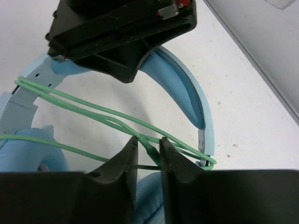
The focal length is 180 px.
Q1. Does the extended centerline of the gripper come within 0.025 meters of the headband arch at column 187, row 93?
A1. no

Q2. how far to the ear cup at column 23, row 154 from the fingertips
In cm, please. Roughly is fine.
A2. 9 centimeters

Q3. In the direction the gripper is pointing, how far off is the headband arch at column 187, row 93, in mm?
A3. 33 millimeters

